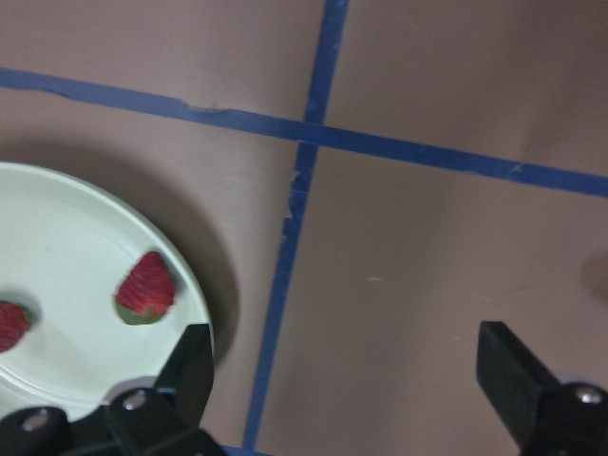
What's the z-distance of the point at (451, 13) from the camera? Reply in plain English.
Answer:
It's about 7.3in away.
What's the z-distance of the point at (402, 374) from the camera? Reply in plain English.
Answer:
It's about 10.7in away.
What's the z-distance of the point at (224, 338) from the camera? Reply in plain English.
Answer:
It's about 10.7in away.
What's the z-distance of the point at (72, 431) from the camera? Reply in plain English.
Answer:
It's about 3.8in away.
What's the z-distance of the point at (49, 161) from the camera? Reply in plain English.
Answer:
It's about 9.0in away.
